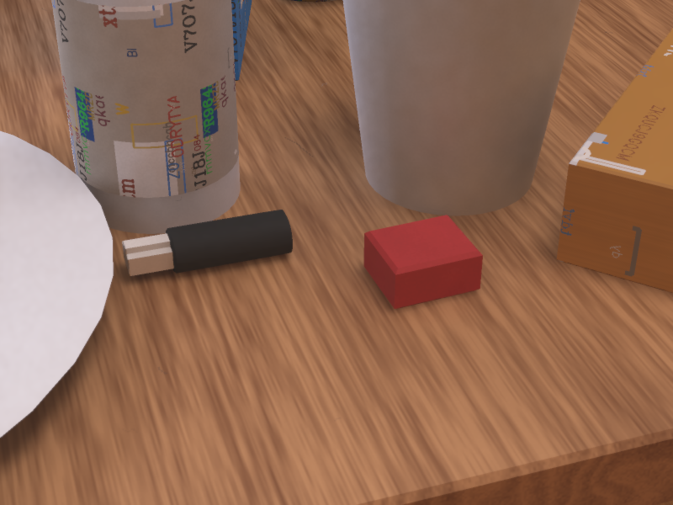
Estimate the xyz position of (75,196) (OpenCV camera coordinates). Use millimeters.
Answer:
(-91, -19, 412)

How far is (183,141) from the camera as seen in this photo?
0.404m

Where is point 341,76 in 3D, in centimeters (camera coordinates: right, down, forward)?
(0.2, -7.8, 52.8)

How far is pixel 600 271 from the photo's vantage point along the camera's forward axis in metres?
0.400

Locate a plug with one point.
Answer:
[210,243]

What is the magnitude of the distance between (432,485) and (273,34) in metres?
0.302

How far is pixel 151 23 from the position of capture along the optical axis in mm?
377

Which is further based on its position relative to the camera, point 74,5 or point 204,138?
point 204,138

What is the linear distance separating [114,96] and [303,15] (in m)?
0.211

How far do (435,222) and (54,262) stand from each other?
0.125 metres

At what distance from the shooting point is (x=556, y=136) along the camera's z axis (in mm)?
481

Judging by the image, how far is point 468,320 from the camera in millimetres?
379

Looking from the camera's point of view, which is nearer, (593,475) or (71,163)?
(593,475)

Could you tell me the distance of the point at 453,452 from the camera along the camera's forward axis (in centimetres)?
32.9

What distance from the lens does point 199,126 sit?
15.93 inches

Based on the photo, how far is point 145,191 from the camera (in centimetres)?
41.1

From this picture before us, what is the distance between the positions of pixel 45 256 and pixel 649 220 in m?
0.195

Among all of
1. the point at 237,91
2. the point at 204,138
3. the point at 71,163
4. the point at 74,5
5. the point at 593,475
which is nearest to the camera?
the point at 593,475
